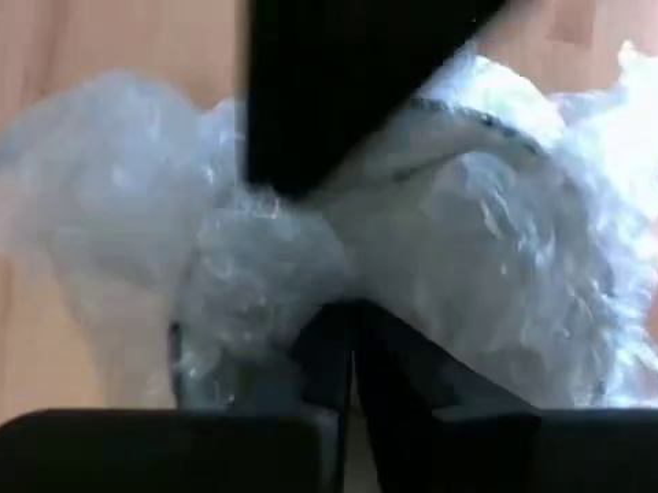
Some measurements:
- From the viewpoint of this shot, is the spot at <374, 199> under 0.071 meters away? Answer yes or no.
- no
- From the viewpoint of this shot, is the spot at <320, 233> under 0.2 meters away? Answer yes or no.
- yes
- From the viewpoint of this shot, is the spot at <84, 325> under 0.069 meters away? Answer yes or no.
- no
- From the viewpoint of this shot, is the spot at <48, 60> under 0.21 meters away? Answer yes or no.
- yes
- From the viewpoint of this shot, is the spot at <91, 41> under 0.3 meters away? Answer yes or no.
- yes
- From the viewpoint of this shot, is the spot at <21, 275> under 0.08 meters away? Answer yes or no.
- no
